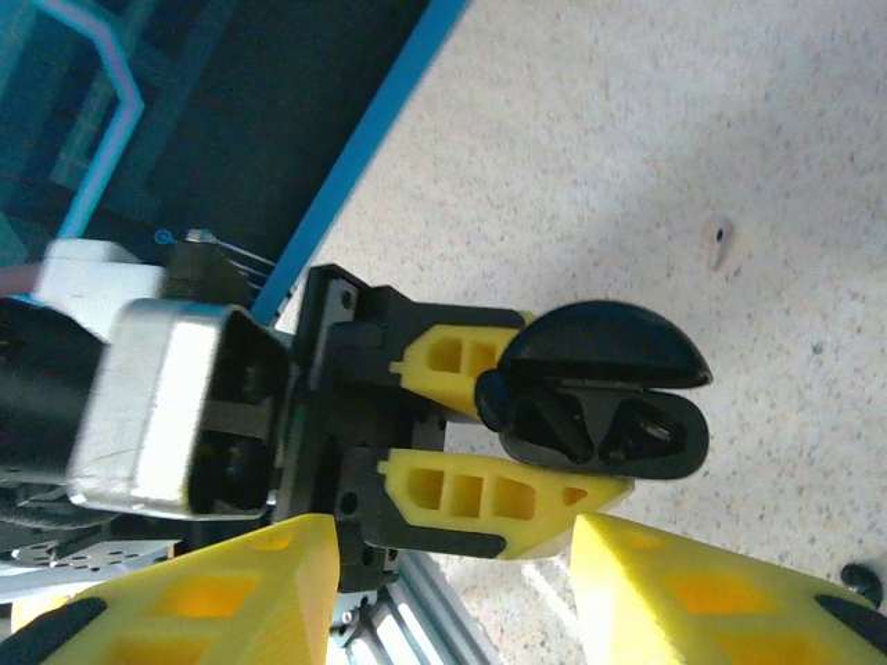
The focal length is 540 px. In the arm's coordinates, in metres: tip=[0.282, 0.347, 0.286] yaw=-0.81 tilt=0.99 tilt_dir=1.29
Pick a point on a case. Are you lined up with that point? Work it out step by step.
Case: at (610, 423)
Spot straight below the gripper: (753, 534)
Gap right in the picture ≈ 0.011 m (measured parallel to the ground, though from here the point appears left of the landing spot)
Gap up in the picture ≈ 0.027 m
Picture right, in the arm's axes = (cos(yaw), sin(yaw)) = (cos(-0.81), sin(-0.81)) = (0.689, -0.724)
Picture up, in the arm's axes = (-sin(yaw), cos(yaw)) = (0.724, 0.689)
Move = gap right × picture right + gap up × picture up = 0.011 × (0.689, -0.724) + 0.027 × (0.724, 0.689) = (0.027, 0.011) m
New position = tip + move = (0.282, 0.347) + (0.027, 0.011) = (0.309, 0.358) m
Distance to move = √(0.027² + 0.011²) = 0.029 m
Lined up (within 0.02 m)? 0.029 ≥ 0.02, so no
